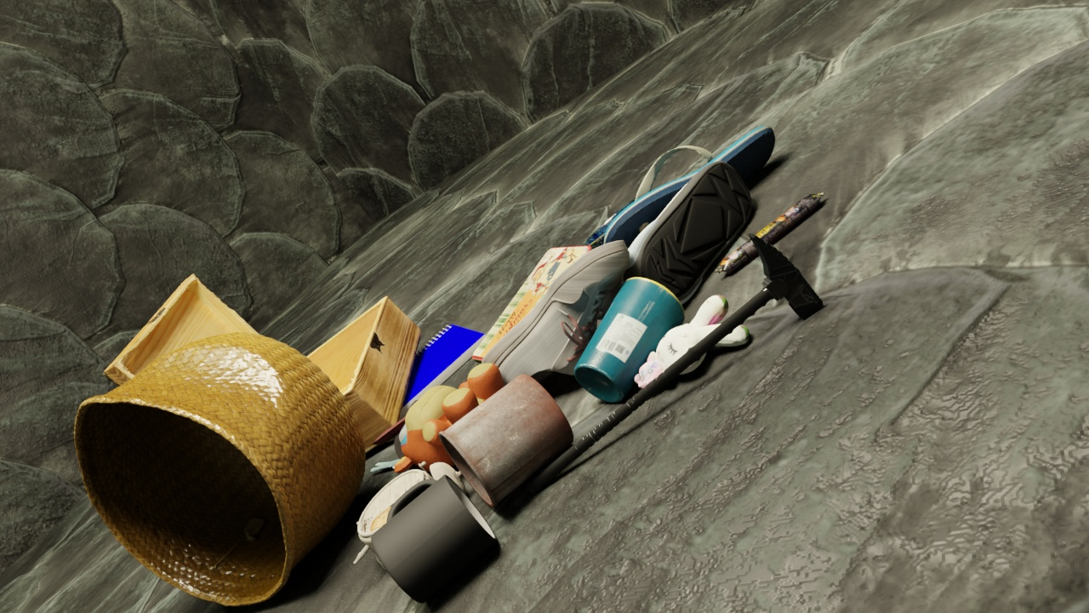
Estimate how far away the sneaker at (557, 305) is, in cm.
89.4
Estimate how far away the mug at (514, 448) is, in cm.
79.0
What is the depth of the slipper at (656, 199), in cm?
105.8
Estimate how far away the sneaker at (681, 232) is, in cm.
98.8
